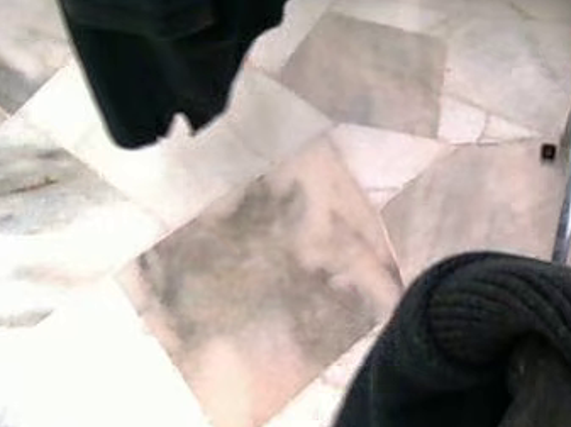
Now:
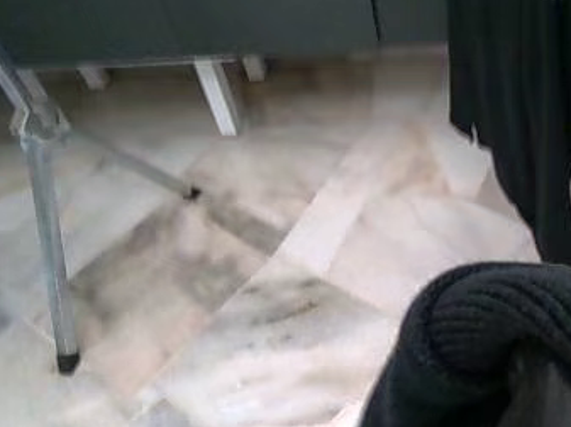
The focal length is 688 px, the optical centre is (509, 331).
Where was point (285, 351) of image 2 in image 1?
[1, 235]
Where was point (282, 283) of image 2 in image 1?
[17, 150]
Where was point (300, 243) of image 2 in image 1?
[51, 102]
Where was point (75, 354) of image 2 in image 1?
out of view
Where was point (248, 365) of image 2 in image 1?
out of view
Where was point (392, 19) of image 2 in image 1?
out of view
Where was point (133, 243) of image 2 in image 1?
out of view
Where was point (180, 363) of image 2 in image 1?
out of view
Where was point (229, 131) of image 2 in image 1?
out of view
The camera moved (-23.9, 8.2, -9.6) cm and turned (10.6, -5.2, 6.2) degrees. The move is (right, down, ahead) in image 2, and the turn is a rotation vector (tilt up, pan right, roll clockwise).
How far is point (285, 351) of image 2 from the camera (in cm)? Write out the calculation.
In image 1: (1, 235)
Lens distortion: small
Corrected for the turn = (1, 235) rotated by (-10.6, 5.2, -6.2) degrees = (92, 413)
Parallax in x = 92 − 285 = -193 px
Pixels from centre = 92 − 509 = -417 px
Depth = (focal length × move right − pixels from centre × move ahead) / parallax = (688 × (-23.9) − (-417) × (-9.6)) / (-193) = (-16443.2 − 4003.2) / (-193) = -20446.4 / (-193) = 105.9 cm
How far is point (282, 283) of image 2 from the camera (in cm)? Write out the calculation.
In image 1: (17, 150)
Lens distortion: small
Corrected for the turn = (17, 150) rotated by (-10.6, 5.2, -6.2) degrees = (107, 334)
Parallax in x = 107 − 282 = -175 px
Pixels from centre = 107 − 509 = -402 px
Depth = (focal length × move right − pixels from centre × move ahead) / parallax = (688 × (-23.9) − (-402) × (-9.6)) / (-175) = (-16443.2 − 3859.2) / (-175) = -20302.4 / (-175) = 116.0 cm
